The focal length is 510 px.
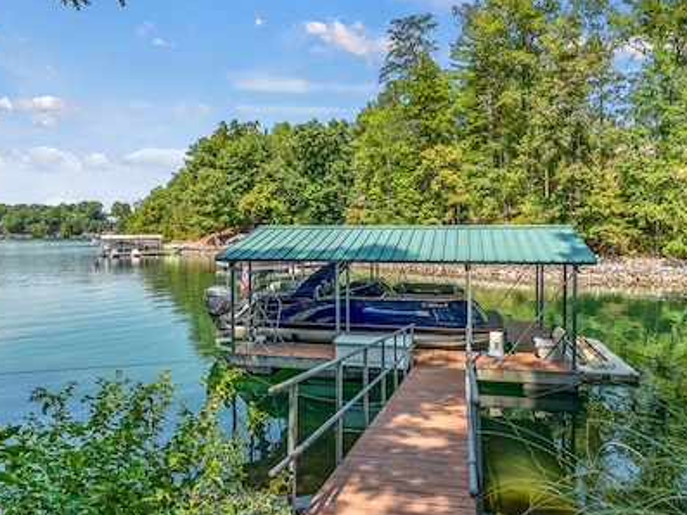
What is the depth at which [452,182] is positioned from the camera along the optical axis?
3216 centimetres

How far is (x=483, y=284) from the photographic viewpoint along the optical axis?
86.3ft

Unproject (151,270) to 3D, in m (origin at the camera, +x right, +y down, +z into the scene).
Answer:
(-13.63, 0.91, 37.24)

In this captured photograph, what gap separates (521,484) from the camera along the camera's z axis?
649 cm

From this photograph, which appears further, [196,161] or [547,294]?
[196,161]

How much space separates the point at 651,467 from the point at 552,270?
2943 centimetres

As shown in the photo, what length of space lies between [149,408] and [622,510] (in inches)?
111

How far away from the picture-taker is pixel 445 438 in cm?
594

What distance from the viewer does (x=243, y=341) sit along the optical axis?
13.0 metres

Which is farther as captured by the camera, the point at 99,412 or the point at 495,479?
the point at 495,479

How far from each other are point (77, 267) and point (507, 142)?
112 feet

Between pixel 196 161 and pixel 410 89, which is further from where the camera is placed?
pixel 196 161

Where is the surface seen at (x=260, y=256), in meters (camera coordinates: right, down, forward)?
(-1.69, -0.02, 10.66)

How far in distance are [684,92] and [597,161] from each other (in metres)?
5.44

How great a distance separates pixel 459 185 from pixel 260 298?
22659 mm

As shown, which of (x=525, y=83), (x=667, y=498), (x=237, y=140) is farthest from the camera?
(x=237, y=140)

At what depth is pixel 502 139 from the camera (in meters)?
32.8

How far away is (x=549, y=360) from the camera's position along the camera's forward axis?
32.2ft

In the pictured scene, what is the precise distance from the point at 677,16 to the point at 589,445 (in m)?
31.0

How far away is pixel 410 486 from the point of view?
4730 mm

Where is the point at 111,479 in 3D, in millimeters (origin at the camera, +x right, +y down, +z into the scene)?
(-1292, 1244, 2938)

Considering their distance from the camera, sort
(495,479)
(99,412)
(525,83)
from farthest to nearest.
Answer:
(525,83) > (495,479) > (99,412)

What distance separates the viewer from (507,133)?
32352mm
